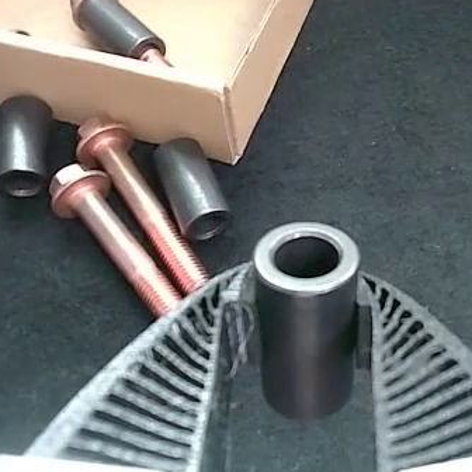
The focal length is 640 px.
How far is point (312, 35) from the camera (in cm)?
27.9
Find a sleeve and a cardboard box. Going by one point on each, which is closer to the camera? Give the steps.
Sleeve: at (304, 343), depth ≈ 11.6 cm
Cardboard box: at (89, 76), depth ≈ 21.9 cm
Comparison: 11.6 < 21.9
Closer to the camera: sleeve
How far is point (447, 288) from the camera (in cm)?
21.1
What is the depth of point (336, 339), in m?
0.118
